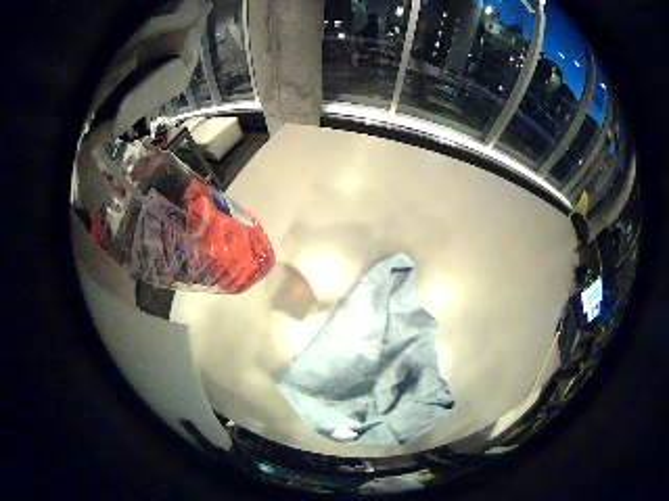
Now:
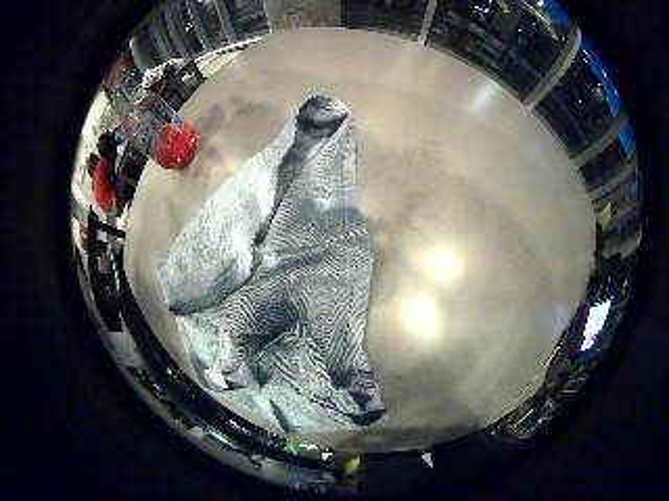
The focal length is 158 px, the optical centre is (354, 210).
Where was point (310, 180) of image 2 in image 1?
[401, 303]
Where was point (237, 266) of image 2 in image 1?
[369, 358]
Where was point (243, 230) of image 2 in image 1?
[367, 339]
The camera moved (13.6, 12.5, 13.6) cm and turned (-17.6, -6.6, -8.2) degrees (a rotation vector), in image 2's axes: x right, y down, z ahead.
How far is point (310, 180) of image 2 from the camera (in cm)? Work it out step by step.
In image 1: (401, 303)
Lens distortion: too large to triangulate
Depth by eye ≈ 14.4 cm
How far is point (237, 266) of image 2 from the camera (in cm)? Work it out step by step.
In image 1: (369, 358)
Lens distortion: too large to triangulate
Depth by eye ≈ 12.8 cm
